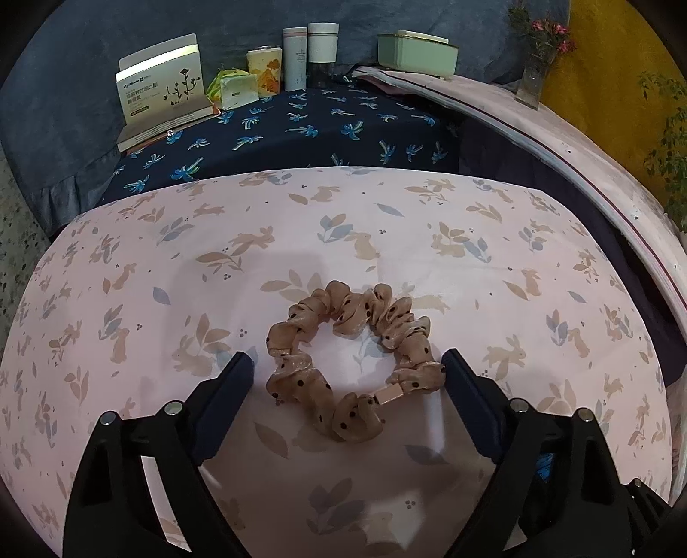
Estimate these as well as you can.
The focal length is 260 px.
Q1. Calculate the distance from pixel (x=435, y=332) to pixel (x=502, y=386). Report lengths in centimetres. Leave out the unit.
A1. 4.7

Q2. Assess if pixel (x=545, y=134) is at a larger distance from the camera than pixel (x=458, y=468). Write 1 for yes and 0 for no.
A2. 1

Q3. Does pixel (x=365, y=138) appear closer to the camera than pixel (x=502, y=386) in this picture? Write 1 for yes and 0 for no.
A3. 0

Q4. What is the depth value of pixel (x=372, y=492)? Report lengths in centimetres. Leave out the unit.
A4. 8.0

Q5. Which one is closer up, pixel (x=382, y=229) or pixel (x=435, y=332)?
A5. pixel (x=435, y=332)

